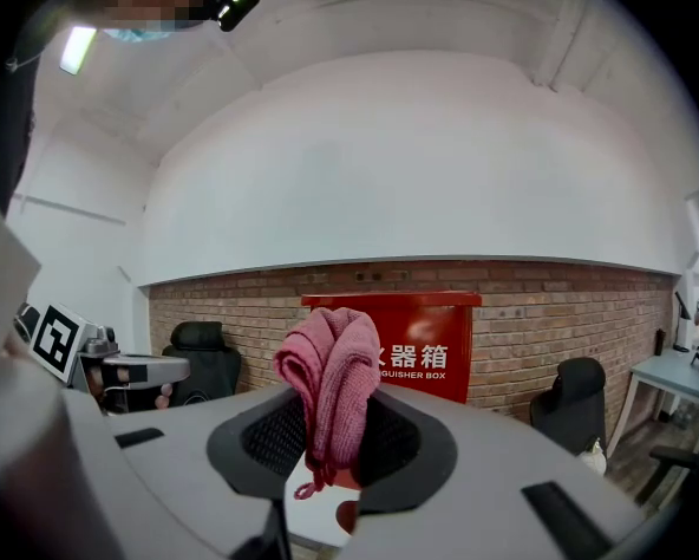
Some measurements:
[request] Between the spot at pixel column 396, row 201 and the box @ column 432, row 340, how far is it? Tell me briefly.
[reply] Just about 22.8 in.
[request] Where in the image do you see the cloth, and how far from the camera (in inches)?
[reply] column 331, row 370, 3.3 in
